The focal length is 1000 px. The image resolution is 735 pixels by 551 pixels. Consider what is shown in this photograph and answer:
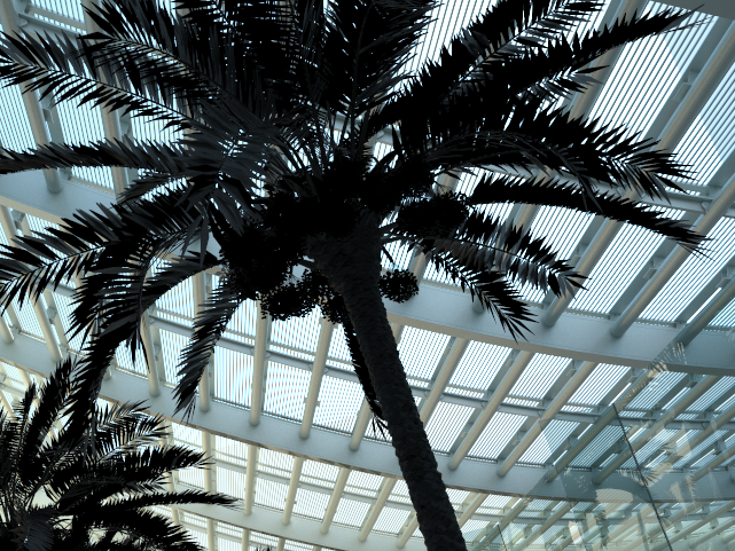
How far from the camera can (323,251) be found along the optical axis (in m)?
6.98

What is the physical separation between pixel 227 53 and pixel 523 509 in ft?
13.6

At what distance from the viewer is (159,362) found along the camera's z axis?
18157 millimetres

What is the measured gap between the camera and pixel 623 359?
43.8 ft

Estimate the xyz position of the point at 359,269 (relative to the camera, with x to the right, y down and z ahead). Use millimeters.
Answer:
(-54, -31, 6906)

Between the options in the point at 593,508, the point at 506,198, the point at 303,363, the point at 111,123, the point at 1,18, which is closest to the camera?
the point at 593,508

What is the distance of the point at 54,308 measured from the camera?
17592 mm

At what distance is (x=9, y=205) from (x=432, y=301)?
5.66 metres

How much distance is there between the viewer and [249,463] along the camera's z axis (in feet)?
67.1

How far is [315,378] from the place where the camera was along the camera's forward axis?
16112mm

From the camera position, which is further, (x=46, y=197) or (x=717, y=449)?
(x=46, y=197)

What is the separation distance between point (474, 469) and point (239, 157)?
14.2 metres

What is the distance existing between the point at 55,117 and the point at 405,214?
7245 millimetres

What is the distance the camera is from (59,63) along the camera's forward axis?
21.5ft

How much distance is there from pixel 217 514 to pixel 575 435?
62.2 ft

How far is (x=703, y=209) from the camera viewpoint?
1098cm

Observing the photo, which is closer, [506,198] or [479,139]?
[479,139]

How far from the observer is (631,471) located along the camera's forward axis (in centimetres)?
593

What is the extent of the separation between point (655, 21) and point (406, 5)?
1.60m

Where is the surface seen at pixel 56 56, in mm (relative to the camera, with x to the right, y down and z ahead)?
(-1925, -1333, 6531)

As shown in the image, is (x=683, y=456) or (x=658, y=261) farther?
(x=658, y=261)

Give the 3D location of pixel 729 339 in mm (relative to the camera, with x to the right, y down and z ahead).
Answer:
(1772, 313, 4866)

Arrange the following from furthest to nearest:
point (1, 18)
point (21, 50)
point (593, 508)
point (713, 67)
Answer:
1. point (1, 18)
2. point (713, 67)
3. point (21, 50)
4. point (593, 508)
